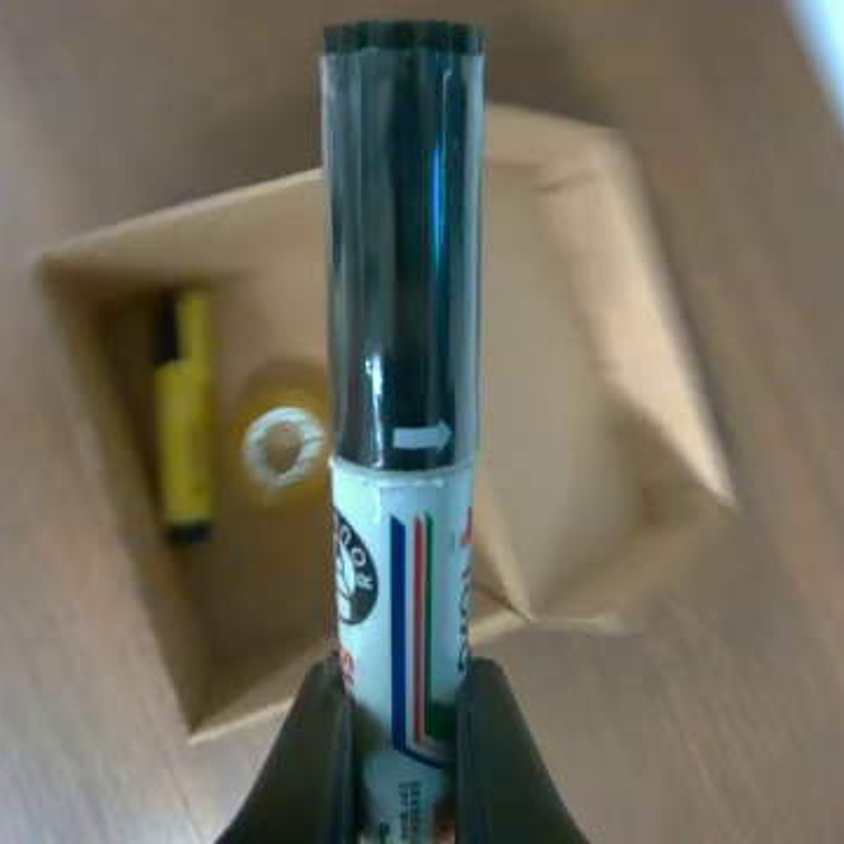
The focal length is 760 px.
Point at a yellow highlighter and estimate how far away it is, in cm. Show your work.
Location: (186, 373)
Endpoints: (184, 294), (184, 542)
Apparent span = 542 - 294 = 248 px
Real span ≈ 12.0 cm
Depth = focal length × real span / apparent span = 760 × 12.0 / 248 = 36.8 cm
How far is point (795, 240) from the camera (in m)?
0.426
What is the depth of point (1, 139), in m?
0.367
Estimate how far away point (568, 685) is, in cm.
39.5
